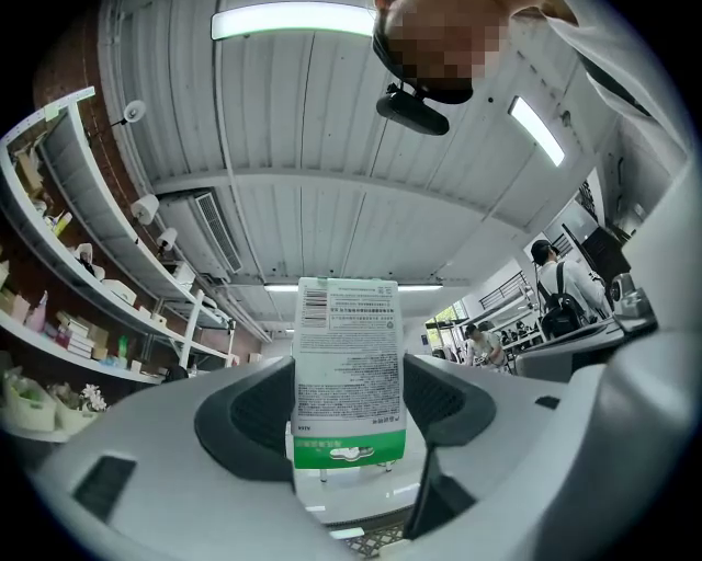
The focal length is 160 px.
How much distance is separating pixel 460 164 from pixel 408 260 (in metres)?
1.807

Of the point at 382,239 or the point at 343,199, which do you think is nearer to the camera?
the point at 343,199

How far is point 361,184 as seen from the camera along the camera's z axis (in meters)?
1.495

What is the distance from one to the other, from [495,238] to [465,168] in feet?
5.907

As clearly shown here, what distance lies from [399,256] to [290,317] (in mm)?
3536

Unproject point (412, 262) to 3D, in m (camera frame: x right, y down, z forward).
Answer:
(1.193, -0.309, 3.062)

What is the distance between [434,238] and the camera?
99.95 inches

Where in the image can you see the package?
[348, 374]

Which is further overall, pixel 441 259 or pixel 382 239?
pixel 441 259

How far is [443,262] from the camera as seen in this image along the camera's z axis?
3146 millimetres

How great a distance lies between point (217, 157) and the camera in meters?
1.175

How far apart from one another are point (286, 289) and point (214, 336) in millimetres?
1866

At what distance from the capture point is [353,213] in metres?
2.033

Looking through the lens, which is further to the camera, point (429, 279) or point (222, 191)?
point (429, 279)

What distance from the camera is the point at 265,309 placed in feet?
13.920

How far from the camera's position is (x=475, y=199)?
6.232 ft

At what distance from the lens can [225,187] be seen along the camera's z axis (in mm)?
1463

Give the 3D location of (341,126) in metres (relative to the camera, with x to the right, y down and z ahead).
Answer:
(-0.086, -1.381, 1.180)
